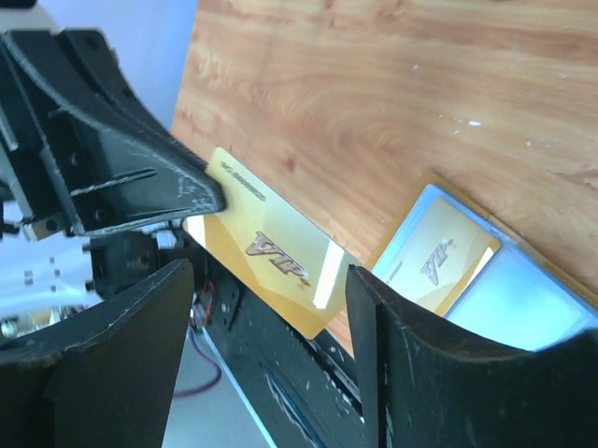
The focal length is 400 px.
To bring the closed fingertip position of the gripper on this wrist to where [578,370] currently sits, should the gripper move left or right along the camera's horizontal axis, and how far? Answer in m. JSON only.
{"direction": "right", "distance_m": 0.037}

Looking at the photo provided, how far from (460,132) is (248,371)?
0.34 metres

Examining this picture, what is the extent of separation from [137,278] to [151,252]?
40 mm

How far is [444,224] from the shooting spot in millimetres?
275

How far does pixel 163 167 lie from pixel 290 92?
10.90 inches

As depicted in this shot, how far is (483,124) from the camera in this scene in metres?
0.27

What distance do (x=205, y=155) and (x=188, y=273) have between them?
46.4cm

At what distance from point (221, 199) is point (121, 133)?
5.5cm

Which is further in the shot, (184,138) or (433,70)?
(184,138)

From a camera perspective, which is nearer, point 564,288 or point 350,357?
point 564,288

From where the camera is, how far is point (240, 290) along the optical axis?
1.582ft

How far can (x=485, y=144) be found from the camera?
0.866ft

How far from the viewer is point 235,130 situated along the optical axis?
512mm

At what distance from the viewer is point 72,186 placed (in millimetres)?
190

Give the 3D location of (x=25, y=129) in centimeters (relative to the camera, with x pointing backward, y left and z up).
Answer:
(-17.9, 12.7, 4.4)

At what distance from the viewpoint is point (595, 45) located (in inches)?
8.63

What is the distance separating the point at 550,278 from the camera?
219 mm

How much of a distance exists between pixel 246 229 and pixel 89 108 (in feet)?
0.30

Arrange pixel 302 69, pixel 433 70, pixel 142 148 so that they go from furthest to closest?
1. pixel 302 69
2. pixel 433 70
3. pixel 142 148

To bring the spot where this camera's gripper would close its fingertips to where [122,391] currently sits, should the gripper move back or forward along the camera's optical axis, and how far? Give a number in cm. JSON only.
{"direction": "back", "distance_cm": 6.5}

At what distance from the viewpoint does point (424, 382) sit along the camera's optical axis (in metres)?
0.07

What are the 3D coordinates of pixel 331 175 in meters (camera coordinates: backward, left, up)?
(-0.374, -0.029, 0.045)

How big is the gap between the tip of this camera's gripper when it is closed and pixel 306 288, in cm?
3.4

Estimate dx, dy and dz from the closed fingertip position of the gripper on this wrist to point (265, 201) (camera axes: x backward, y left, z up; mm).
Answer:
(-22, 3, 27)

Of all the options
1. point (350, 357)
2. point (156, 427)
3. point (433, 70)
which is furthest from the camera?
point (350, 357)

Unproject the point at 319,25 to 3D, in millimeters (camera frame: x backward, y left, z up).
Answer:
(-393, -19, 195)

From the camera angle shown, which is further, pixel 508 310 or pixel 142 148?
pixel 508 310
